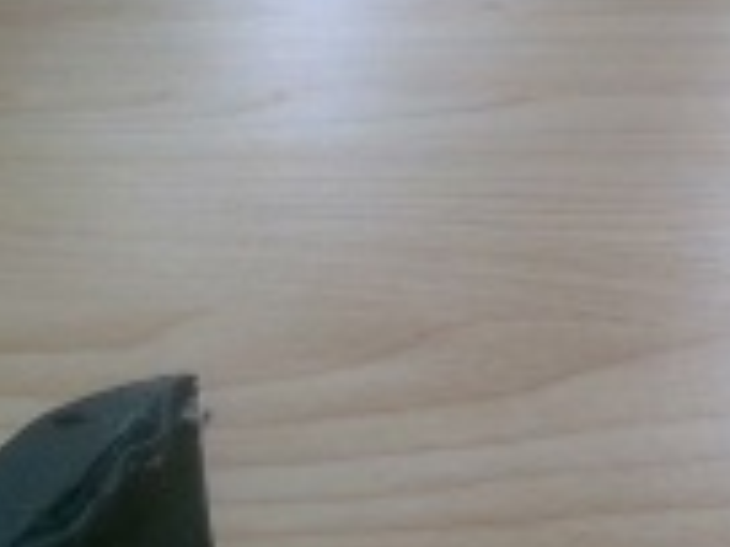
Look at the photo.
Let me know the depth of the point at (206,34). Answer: around 367 mm
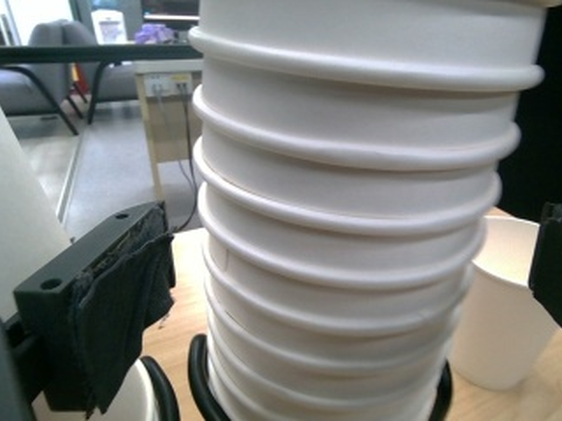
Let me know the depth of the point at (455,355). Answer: around 282 mm
